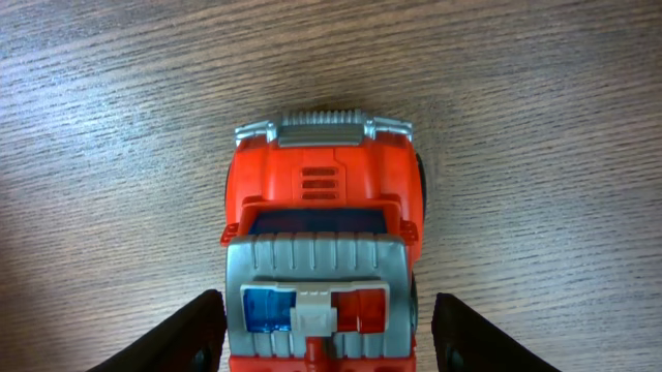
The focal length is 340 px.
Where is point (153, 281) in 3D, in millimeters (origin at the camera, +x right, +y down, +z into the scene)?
(-79, 44, 151)

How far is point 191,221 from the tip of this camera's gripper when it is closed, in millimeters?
77

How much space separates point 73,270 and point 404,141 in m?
0.156

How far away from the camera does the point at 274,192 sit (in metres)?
0.090

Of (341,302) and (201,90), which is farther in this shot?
(201,90)

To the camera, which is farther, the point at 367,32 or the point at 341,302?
the point at 367,32

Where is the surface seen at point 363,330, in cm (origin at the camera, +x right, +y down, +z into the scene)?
(0.9, 3.5, 8.1)

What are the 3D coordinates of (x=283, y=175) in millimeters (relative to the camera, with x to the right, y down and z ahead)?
(-12, -3, 90)

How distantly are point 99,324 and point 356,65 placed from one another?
168 mm

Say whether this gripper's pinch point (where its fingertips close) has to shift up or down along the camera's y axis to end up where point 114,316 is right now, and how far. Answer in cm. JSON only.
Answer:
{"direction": "down", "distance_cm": 2.8}

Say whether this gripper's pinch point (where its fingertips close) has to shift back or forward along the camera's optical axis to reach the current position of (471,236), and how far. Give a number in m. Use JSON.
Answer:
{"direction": "forward", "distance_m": 0.046}

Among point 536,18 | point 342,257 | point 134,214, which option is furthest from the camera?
point 134,214

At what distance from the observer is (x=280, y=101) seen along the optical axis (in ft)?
0.414

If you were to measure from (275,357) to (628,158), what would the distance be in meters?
0.148

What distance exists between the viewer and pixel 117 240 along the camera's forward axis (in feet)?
0.477

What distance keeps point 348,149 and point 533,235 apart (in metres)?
0.101

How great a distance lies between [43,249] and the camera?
0.148m

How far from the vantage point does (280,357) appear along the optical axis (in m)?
0.081

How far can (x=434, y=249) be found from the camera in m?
0.143

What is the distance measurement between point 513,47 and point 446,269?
0.092m

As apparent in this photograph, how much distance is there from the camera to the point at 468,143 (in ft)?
0.424

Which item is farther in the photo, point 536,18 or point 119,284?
point 119,284

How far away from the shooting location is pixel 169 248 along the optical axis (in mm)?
146

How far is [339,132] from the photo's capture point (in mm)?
96

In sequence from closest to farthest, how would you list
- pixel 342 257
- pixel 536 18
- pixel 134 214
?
pixel 342 257
pixel 536 18
pixel 134 214

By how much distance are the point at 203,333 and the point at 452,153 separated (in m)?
0.105

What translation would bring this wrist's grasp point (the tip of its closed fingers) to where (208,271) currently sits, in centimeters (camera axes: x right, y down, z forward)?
(-5.3, 0.4, 5.4)
